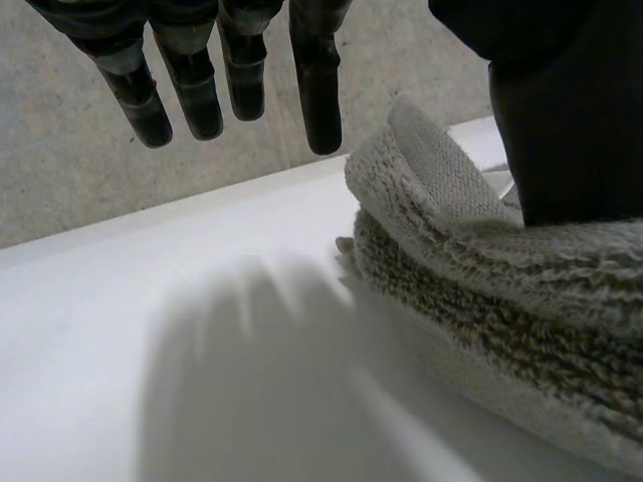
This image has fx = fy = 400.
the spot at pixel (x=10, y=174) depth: 52.2 centimeters
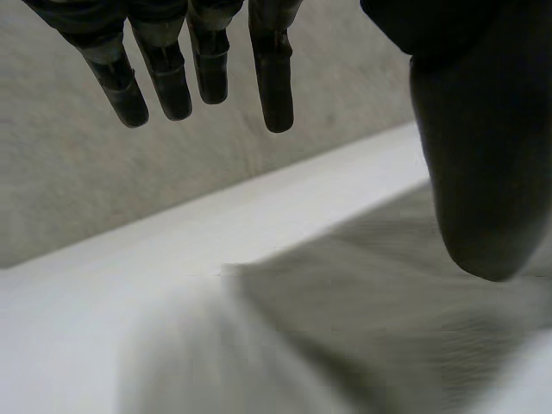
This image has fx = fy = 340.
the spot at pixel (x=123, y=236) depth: 54.9 centimeters
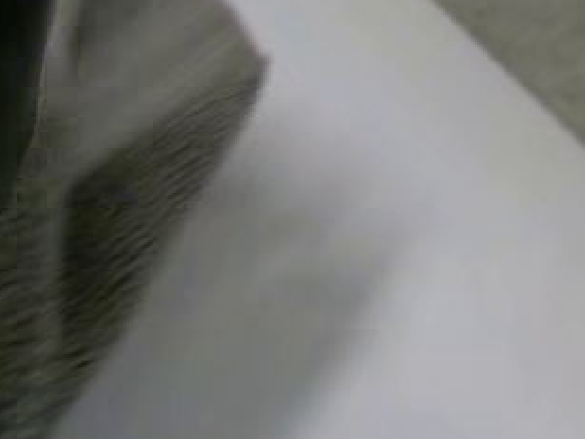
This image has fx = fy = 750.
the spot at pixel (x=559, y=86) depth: 55.8 centimeters
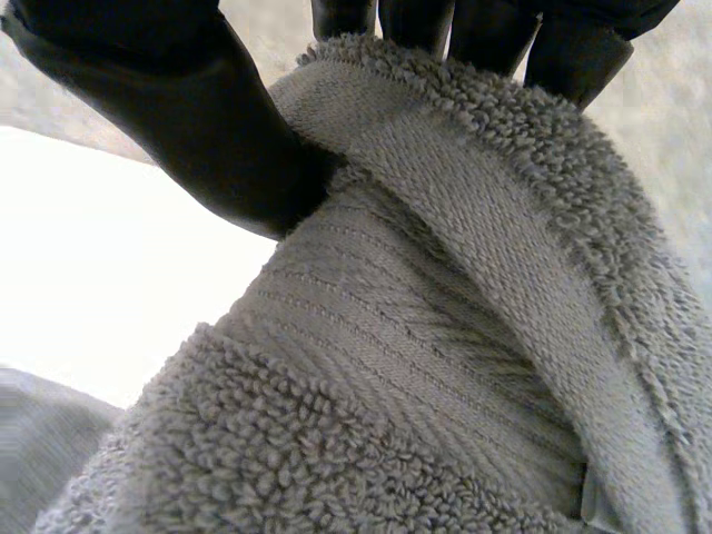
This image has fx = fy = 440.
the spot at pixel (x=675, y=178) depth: 46.9 centimeters
